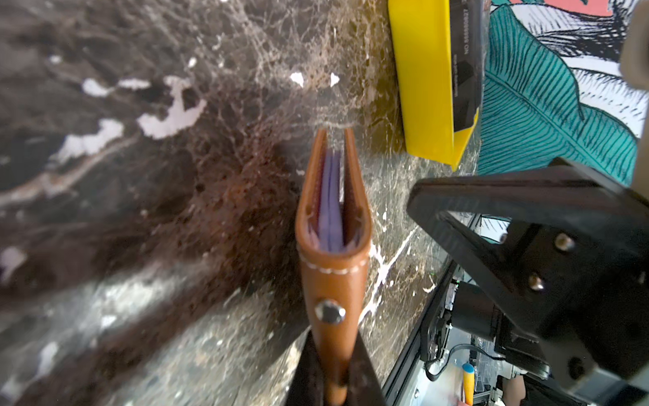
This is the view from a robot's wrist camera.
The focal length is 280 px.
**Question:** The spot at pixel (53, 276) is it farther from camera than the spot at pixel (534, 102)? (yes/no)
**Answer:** No.

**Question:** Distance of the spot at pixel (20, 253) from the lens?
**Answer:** Somewhere near 0.066 m.

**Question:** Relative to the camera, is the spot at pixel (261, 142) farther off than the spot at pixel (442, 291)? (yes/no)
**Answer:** No.

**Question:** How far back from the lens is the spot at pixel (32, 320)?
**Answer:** The depth is 0.070 m.

